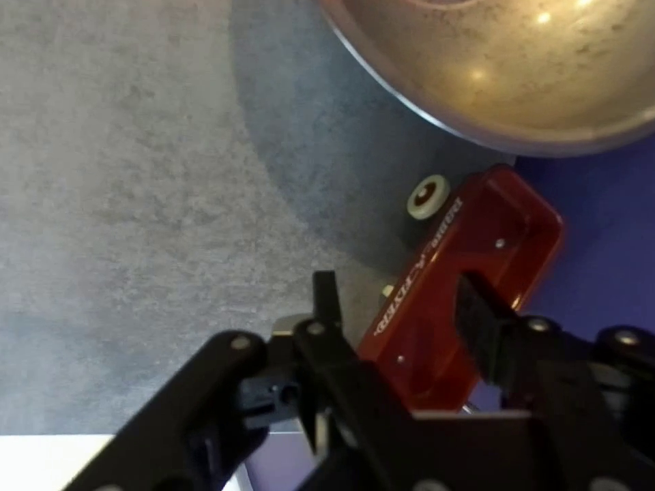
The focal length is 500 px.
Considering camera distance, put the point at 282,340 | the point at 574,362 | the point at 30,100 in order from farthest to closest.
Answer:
the point at 30,100
the point at 282,340
the point at 574,362

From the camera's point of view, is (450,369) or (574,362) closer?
(574,362)

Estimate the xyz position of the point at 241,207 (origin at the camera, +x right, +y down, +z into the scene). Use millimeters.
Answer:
(-34, -15, 197)

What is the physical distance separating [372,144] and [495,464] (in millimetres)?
151

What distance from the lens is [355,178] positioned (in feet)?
0.699

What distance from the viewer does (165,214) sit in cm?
18.6

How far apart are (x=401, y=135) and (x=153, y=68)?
0.103 m

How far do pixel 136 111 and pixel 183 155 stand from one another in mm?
22

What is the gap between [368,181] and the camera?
0.216 meters

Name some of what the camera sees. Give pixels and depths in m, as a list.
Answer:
- rounded silver bowl [521,74]: 0.208 m
- glossy red wagon [439,307]: 0.211 m

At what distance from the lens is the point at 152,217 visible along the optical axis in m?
0.185

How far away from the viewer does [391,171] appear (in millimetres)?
219

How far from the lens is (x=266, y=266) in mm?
206

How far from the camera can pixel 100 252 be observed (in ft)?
0.591

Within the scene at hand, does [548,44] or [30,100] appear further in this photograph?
[548,44]

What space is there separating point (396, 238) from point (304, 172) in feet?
0.174

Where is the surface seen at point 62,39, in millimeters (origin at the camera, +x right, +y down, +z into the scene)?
(-88, -68, 162)

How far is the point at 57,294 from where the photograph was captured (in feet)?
0.582
